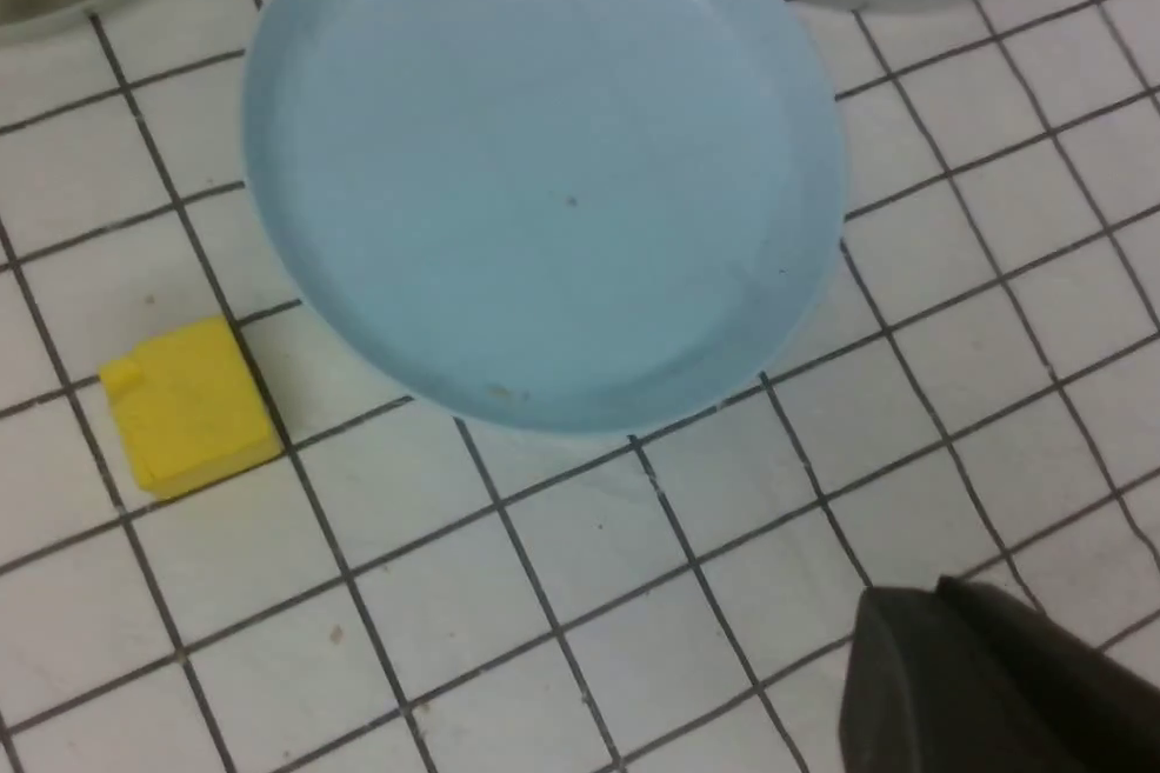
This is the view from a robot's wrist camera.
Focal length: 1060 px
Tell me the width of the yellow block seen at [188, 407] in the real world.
Close to 3.6 cm.
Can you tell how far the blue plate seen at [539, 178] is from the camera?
Its depth is about 34.8 cm.
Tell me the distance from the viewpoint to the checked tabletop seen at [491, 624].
The checked tabletop seen at [491, 624] sits about 31.2 cm away.
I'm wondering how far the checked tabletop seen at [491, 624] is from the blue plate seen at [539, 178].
That's roughly 14.4 cm.
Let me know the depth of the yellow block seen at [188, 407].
It's roughly 27.5 cm from the lens.
